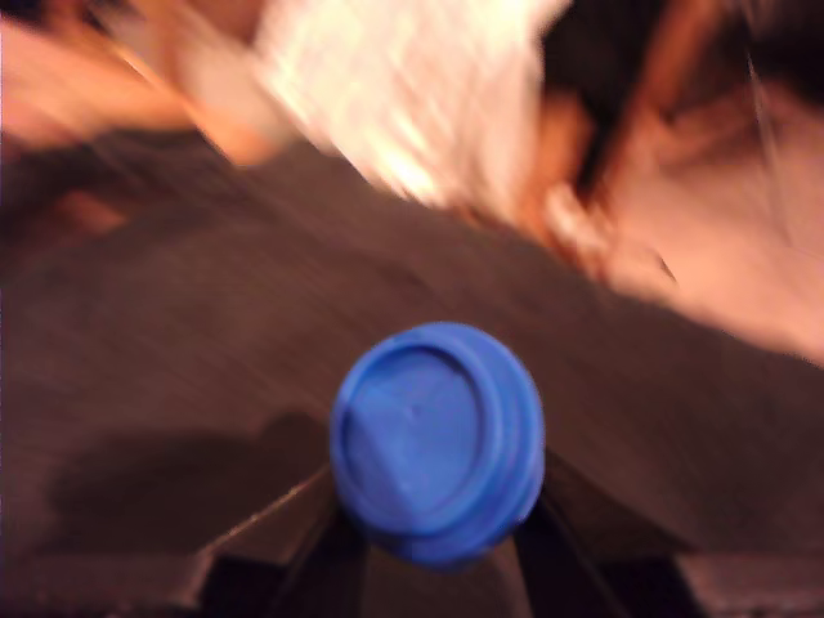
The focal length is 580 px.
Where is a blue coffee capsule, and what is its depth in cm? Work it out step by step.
Pixel: (438, 444)
Endpoints: (330, 445), (545, 445)
Span in the image = 545 − 330 = 215 px
True span ≈ 3.2 cm
Depth = focal length × true span ÷ span in the image = 580 × 3.2 ÷ 215 = 8.6 cm
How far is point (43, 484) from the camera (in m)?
0.25
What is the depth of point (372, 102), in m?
0.58
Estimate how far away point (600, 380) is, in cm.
29.9
